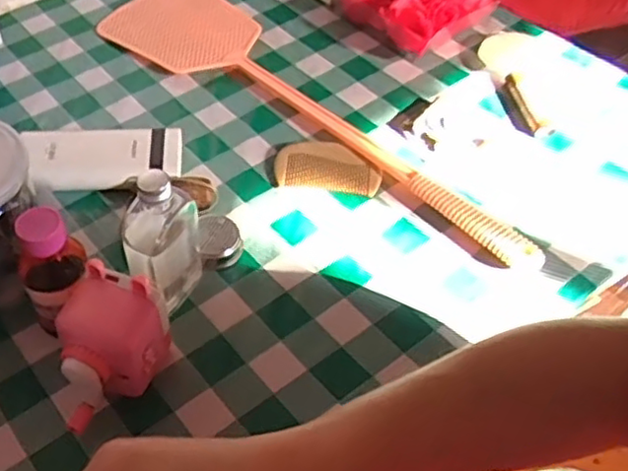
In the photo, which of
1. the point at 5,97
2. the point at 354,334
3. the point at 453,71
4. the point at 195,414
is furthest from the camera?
the point at 453,71

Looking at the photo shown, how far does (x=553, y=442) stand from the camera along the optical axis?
332 millimetres

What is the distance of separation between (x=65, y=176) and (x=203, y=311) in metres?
0.17

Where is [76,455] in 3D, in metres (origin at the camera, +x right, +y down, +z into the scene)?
(-0.148, 0.138, 0.397)

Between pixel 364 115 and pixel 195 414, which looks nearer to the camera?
pixel 195 414

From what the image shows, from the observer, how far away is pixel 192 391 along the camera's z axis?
43.7 cm

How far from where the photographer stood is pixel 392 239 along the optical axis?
1.782 feet

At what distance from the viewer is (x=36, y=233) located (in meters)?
0.39

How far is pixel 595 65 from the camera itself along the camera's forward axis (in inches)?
27.49

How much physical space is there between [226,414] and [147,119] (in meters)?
0.30

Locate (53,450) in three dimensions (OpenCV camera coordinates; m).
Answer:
(-0.164, 0.136, 0.398)

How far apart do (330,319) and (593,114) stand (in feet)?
1.12

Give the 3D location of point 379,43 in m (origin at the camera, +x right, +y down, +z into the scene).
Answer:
(0.061, -0.191, 0.710)

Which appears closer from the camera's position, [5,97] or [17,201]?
[17,201]

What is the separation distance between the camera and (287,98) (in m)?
0.63

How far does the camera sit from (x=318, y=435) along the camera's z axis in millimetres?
272

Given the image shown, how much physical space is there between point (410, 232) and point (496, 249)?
0.06 meters

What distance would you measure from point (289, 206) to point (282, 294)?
0.09m

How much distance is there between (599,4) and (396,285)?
28.32 inches

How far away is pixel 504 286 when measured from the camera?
0.52 metres

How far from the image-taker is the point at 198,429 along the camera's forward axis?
1.379 ft

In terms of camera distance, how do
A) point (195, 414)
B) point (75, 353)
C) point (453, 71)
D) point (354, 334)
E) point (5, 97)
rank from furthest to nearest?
1. point (453, 71)
2. point (5, 97)
3. point (354, 334)
4. point (195, 414)
5. point (75, 353)

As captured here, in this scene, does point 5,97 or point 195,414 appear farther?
point 5,97
